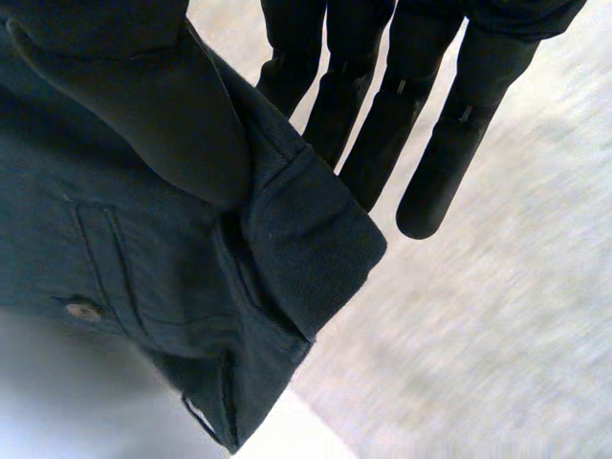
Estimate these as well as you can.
**Find the distance between the surface at column 516, row 106 and the camera. Tell me briefly.**
About 22.0 in.

**From this vantage point, how far off is the surface at column 491, row 370? Tell me briefly.**
Its depth is about 20.8 in.

**What depth does the camera see the surface at column 378, row 371 at? Tell me briefly.**
About 22.1 in from the camera.

